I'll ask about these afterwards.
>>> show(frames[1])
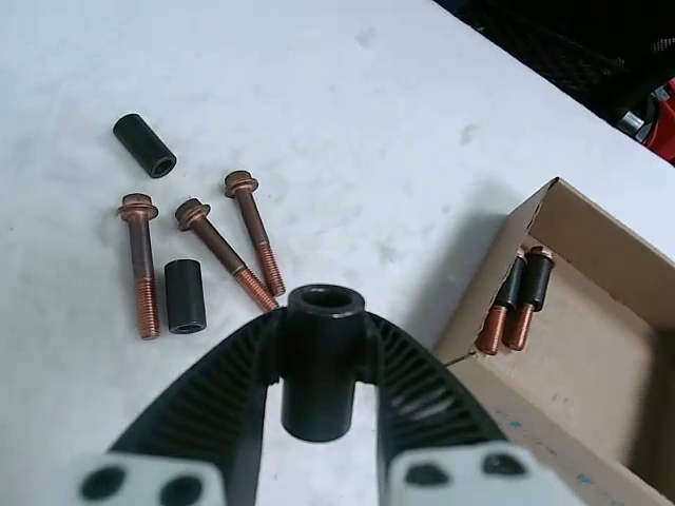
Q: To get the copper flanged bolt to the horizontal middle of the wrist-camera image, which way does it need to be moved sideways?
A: right
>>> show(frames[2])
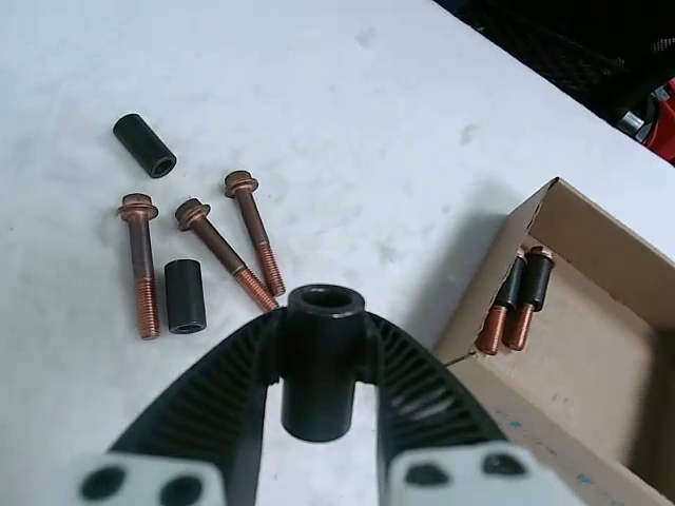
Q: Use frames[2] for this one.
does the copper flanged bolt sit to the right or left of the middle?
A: left
